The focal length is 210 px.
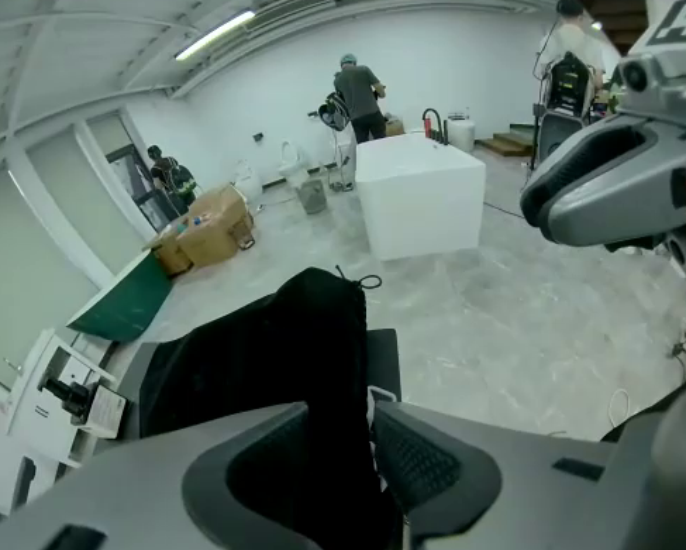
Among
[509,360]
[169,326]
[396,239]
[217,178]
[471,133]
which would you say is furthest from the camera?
[217,178]

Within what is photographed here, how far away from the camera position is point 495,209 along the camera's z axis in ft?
5.417

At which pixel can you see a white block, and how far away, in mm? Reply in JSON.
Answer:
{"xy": [420, 193], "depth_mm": 1185}

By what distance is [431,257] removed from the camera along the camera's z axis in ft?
4.622

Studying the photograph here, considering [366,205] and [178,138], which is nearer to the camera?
[366,205]

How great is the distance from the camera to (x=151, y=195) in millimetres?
2741

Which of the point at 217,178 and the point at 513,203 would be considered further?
the point at 217,178

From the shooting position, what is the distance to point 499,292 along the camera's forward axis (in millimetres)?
1050

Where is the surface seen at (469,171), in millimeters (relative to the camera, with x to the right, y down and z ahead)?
(708, -595, 1057)

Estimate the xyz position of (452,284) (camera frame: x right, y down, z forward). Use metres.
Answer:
(0.652, 0.046, 1.189)

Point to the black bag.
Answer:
(306,344)

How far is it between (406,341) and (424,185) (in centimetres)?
87.3

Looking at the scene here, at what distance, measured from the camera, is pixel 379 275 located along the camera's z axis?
1.412 m

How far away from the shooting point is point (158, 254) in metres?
2.122

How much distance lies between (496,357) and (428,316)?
39.0cm

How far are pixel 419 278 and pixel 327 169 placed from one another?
330.5 cm

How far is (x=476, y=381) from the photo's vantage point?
0.758m

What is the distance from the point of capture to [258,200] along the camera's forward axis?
3622mm

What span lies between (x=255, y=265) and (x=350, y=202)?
128.4 centimetres
